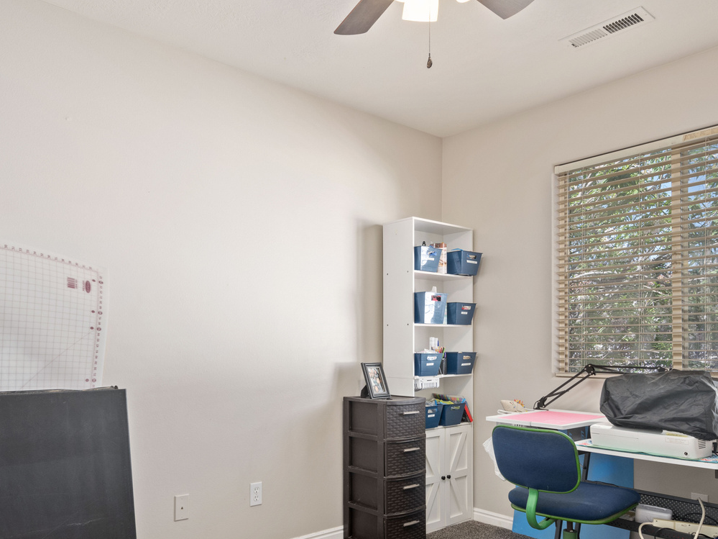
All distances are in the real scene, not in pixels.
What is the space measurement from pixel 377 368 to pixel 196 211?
1.41m

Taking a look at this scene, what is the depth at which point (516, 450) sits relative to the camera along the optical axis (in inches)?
105

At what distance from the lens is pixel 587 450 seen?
287 cm

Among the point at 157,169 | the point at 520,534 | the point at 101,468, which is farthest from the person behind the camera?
the point at 520,534

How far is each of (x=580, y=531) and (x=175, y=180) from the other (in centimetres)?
275

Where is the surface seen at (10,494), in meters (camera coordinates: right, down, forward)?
(-1.30, 0.83, 2.15)

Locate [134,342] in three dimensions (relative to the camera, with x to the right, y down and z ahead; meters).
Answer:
(-1.03, 0.34, 2.77)

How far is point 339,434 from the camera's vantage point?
360 centimetres

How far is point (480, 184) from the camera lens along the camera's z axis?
14.0 ft

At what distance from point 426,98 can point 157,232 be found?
1807 millimetres

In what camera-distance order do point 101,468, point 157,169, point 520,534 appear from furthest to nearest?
point 520,534 → point 157,169 → point 101,468

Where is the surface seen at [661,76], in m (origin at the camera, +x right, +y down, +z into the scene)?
(1.54, -0.96, 3.50)

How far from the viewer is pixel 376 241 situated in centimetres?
399

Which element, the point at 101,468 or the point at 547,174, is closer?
the point at 101,468

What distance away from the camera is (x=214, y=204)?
316cm

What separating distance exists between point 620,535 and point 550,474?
1.02m

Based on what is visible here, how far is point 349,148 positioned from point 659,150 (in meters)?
1.67

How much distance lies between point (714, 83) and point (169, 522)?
3363mm

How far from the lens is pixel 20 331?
2.43 meters

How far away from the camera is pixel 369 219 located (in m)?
3.97

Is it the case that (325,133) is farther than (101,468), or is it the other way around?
(325,133)

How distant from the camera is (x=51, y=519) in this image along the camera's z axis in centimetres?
223

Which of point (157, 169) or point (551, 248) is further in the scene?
point (551, 248)
